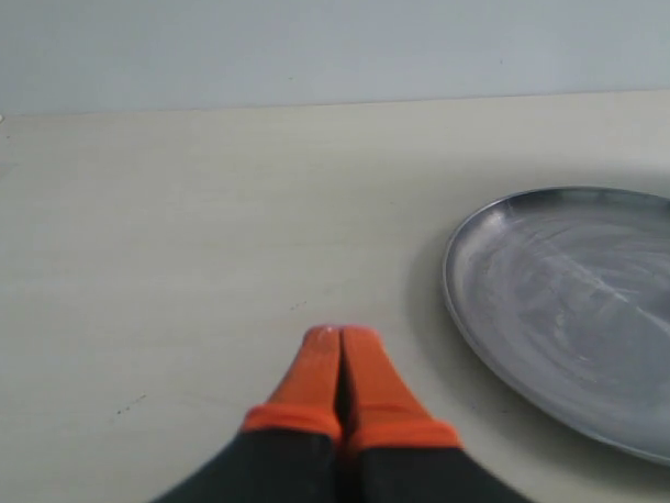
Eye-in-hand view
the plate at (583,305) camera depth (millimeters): 371
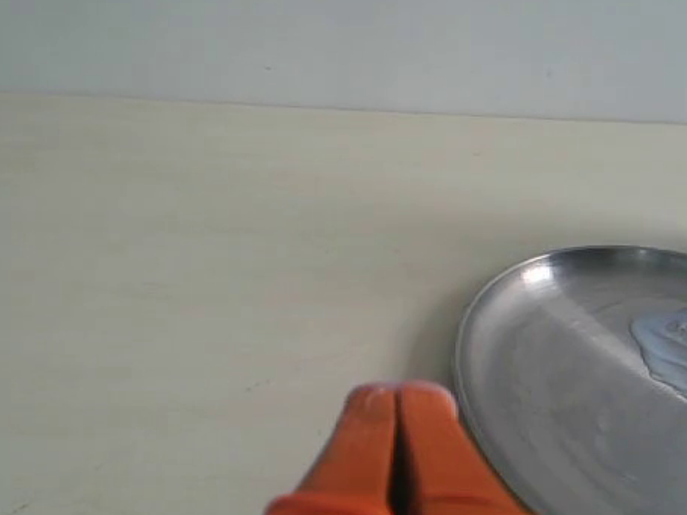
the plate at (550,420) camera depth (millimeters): 366
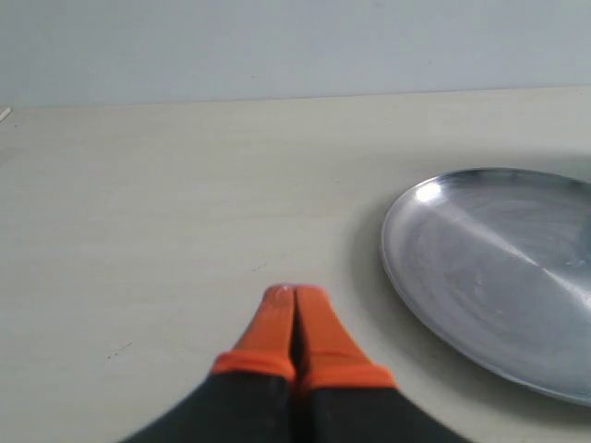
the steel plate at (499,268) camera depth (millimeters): 371
